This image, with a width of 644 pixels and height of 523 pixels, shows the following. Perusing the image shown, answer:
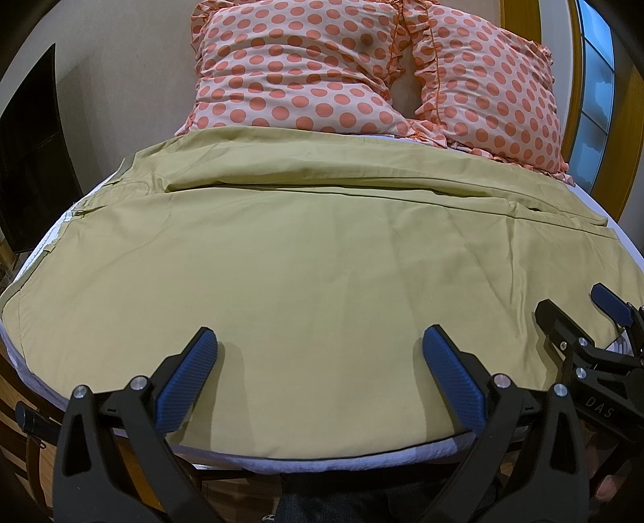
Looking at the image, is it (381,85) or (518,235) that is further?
(381,85)

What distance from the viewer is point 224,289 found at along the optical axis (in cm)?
13.7

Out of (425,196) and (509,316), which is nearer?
(509,316)

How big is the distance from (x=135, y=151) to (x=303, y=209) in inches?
28.36

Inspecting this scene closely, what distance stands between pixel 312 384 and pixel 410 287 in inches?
3.06

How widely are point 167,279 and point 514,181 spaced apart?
42.2 cm

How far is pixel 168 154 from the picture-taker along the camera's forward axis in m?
0.33

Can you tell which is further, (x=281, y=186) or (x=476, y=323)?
(x=281, y=186)

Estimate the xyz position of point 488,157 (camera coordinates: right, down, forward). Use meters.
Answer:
(0.316, -0.200, 0.358)

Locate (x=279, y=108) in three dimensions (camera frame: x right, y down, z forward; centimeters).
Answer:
(-7.0, -25.8, 35.0)

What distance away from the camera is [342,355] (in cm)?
10.8

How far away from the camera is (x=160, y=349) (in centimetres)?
10.5

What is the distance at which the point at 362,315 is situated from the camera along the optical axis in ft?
0.41

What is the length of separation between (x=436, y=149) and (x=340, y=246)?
0.915 ft

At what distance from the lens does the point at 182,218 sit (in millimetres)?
190

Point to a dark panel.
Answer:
(28, 161)

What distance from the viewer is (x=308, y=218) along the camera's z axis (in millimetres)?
186

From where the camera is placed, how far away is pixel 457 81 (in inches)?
13.12
